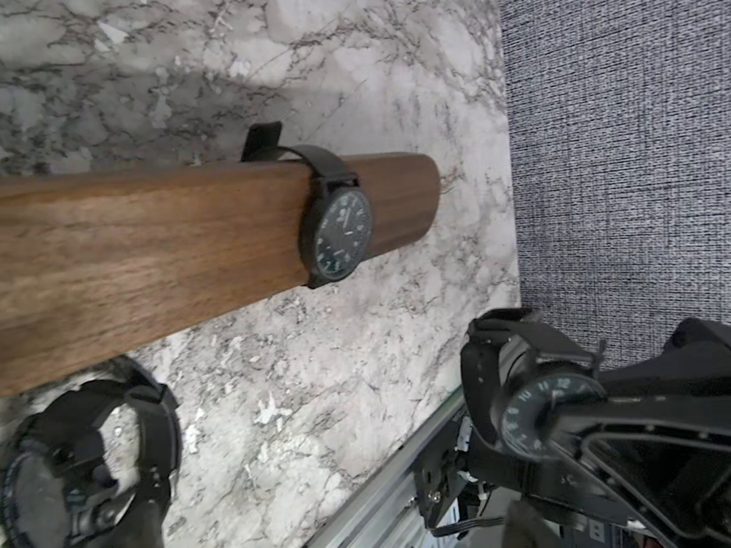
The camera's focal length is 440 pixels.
[request] Compute the distance between the fingertips and the chunky black watch located at (335, 230). (in cm)
[reply] 10.8 cm.
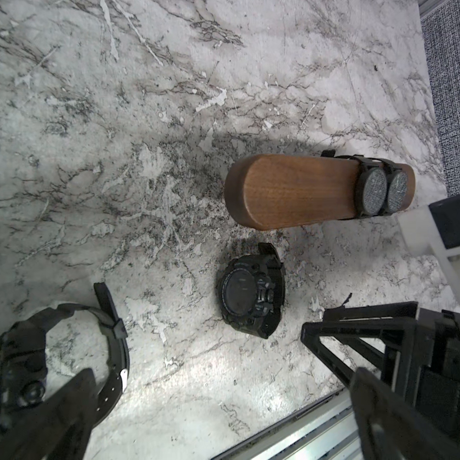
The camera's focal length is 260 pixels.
[request] Compute the distance between the fingertips and the black watch located at (253, 280). (in cm)
[reply] 11.6 cm.
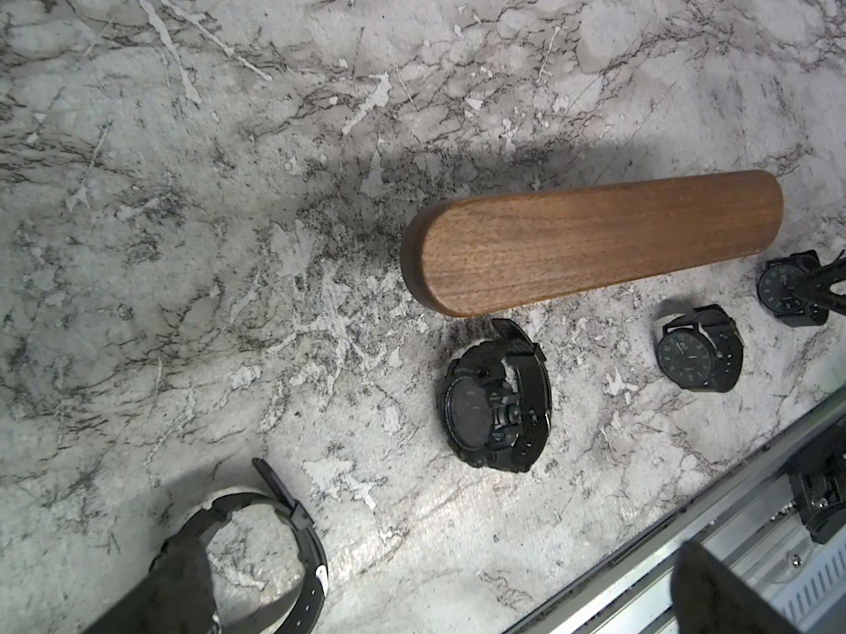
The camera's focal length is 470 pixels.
[request] Compute the distance between the fingertips and the chunky black watch located at (699, 351). (in cm)
[reply] 29.1 cm.
